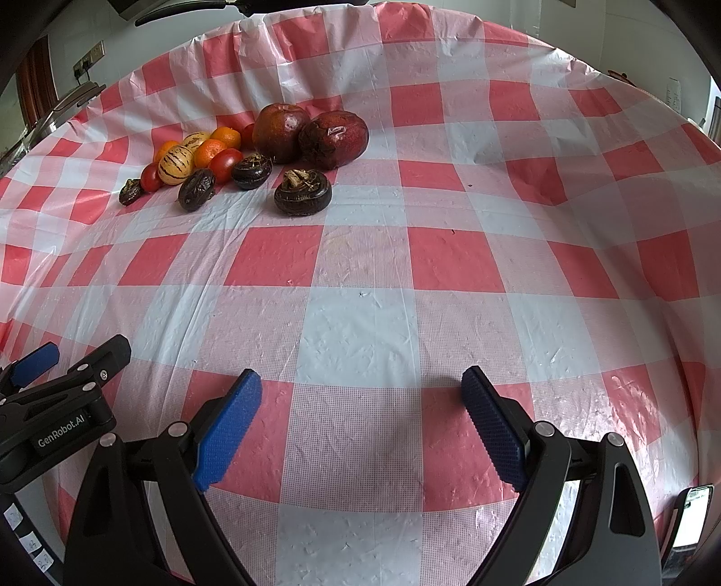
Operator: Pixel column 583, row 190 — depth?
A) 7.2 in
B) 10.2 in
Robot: A
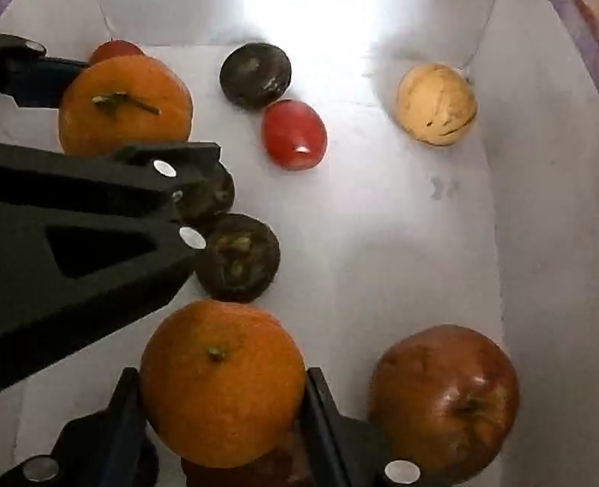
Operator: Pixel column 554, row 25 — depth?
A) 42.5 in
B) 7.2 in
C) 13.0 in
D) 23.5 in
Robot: B
